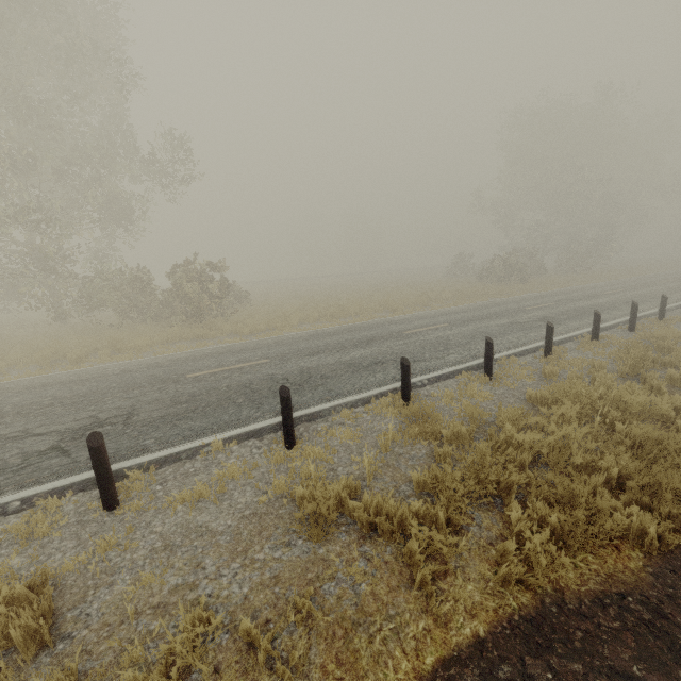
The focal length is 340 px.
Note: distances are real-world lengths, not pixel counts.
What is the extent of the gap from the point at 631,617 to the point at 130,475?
236 inches

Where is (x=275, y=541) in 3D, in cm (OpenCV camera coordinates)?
(-74, 227, 385)

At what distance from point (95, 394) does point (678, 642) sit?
10.1 metres

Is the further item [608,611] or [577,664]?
[608,611]

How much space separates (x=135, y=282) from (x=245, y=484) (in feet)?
55.8

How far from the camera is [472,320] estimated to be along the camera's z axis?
45.8ft

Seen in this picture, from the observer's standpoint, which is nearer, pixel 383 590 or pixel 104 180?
pixel 383 590

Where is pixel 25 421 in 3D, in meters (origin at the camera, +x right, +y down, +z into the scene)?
(-6.24, 1.61, 6.74)

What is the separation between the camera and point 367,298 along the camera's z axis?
23281mm

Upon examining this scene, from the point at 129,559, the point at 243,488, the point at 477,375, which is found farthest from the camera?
the point at 477,375

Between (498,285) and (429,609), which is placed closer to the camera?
(429,609)

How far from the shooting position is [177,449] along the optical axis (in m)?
5.61

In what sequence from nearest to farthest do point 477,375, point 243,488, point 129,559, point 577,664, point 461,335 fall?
point 577,664 → point 129,559 → point 243,488 → point 477,375 → point 461,335

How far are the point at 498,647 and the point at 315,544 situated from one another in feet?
6.07

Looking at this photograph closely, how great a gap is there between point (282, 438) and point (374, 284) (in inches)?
1279

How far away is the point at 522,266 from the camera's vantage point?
90.9ft

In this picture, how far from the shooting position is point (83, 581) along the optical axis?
3.48 metres

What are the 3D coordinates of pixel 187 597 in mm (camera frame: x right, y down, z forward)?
(-1458, 2454, 3252)

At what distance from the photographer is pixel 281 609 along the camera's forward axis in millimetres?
3115

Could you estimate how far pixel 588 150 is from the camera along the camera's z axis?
34.6m

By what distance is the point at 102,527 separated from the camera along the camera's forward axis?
13.8 feet
